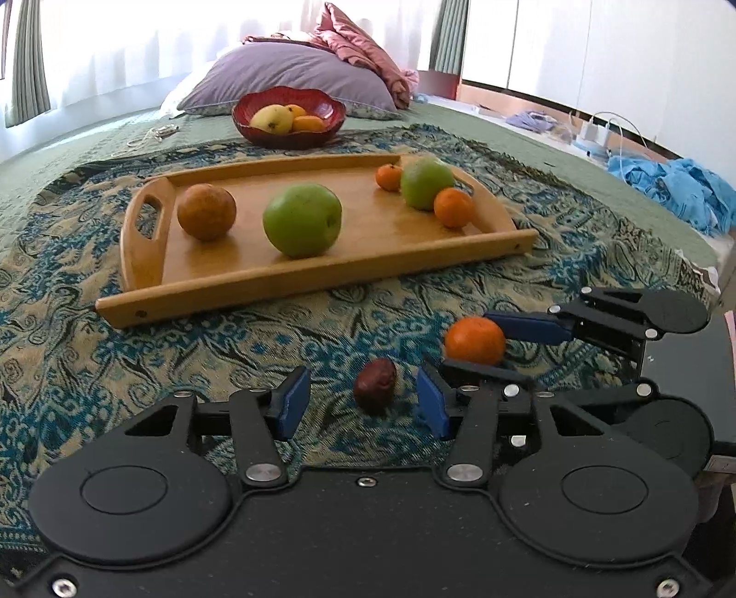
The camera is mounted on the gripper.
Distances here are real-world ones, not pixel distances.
The point at x=443, y=282 lies at a distance from the point at x=412, y=353 of about 0.089 meters.
From the viewpoint of this photo, the point at x=438, y=222 is 0.338 meters away.
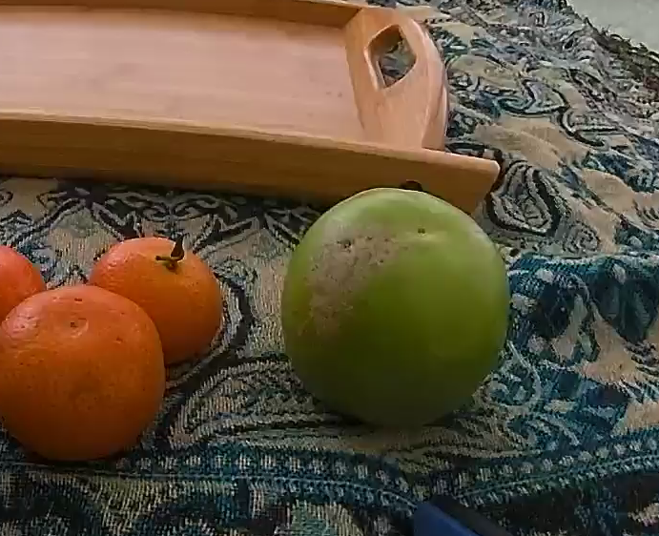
The point at x=408, y=350 lies at a distance from the point at x=627, y=535 of about 0.070 meters.
From the viewpoint of this photo, the point at x=597, y=381 is 0.198 meters away.
